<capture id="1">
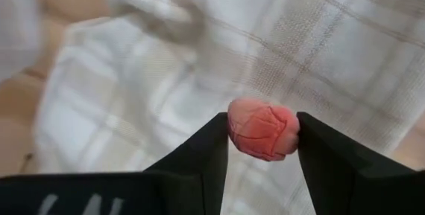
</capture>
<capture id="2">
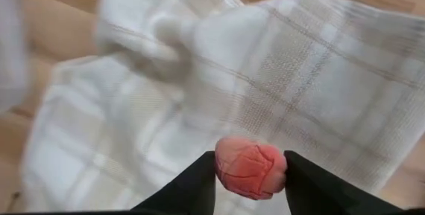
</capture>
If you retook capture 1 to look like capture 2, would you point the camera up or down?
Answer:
up
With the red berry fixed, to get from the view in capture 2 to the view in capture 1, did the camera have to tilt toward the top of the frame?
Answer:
no
